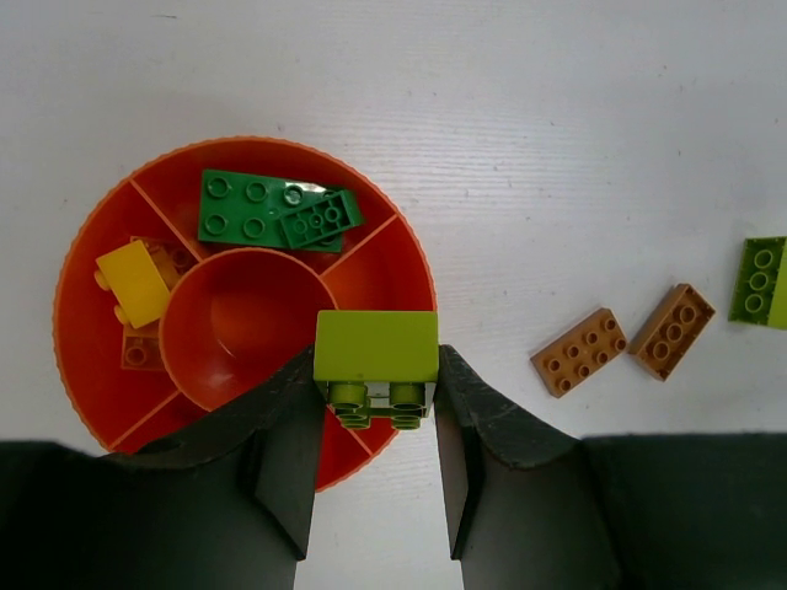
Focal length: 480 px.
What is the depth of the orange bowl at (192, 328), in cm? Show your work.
Real size ≈ 13.6 cm
Edge pixels: (55, 347), (381, 193)
Size in pixels = sqrt((381 - 55)^2 + (347 - 193)^2) = 361 px
Depth = focal length * real size / size in pixels = 480 * 13.6 / 361 = 18.1 cm
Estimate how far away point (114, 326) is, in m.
0.214
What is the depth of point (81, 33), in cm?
25.1
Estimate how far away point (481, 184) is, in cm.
30.5
